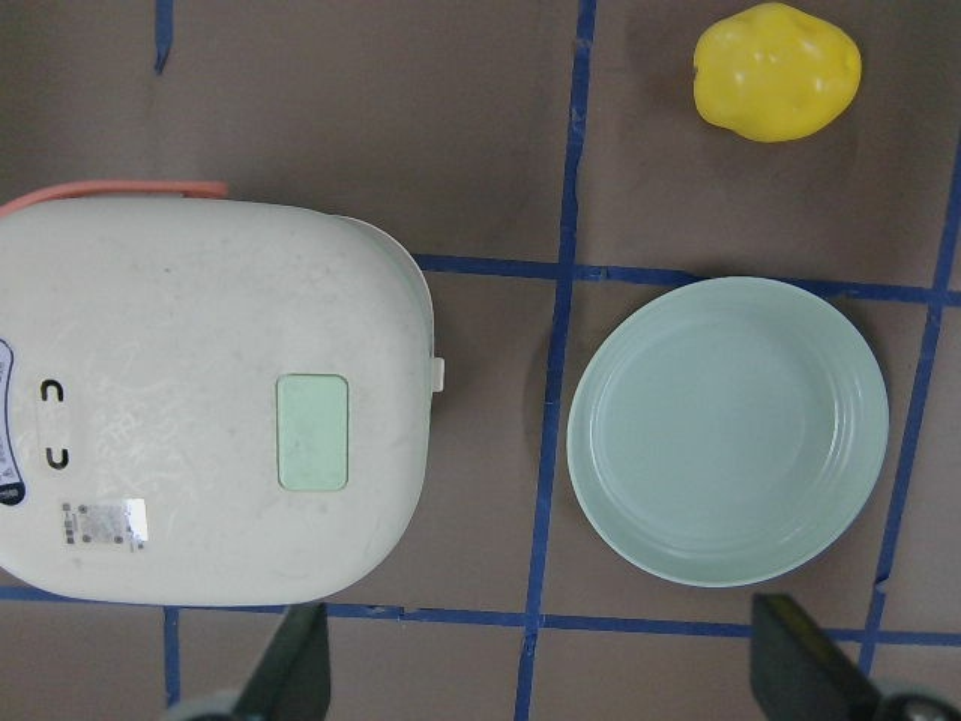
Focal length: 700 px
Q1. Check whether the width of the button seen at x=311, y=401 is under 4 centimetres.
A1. yes

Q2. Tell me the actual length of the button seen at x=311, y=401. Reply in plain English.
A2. Somewhere around 4.4 centimetres.

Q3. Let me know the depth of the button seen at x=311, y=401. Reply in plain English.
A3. About 25.6 centimetres.

